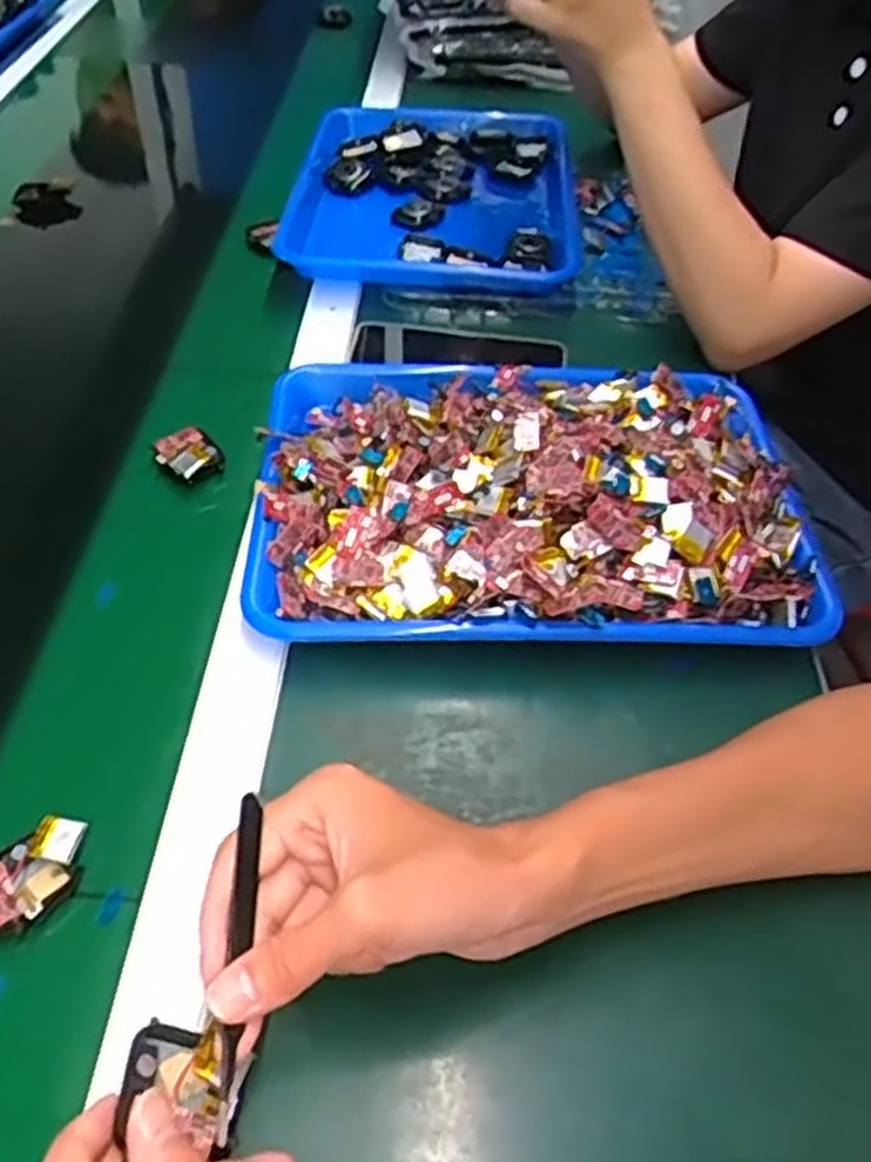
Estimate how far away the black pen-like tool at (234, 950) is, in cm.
34.6
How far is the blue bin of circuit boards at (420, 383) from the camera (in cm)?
56.4
